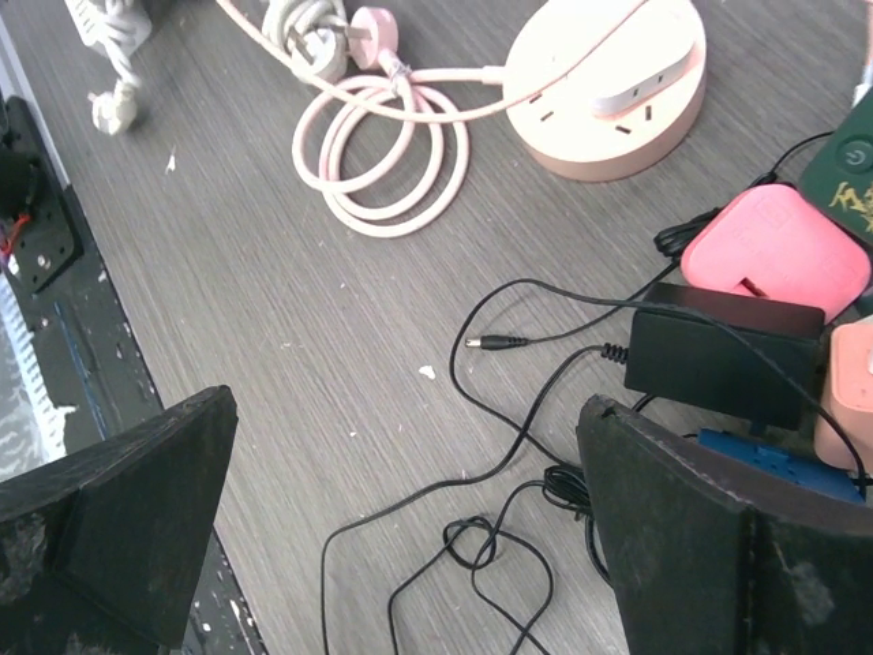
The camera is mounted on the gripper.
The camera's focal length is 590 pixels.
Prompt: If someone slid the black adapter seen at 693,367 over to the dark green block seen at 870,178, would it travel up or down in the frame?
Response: Up

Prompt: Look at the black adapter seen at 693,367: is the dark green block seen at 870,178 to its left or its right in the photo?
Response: Right

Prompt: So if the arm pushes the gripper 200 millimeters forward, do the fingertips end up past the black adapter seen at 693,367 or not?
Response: Yep

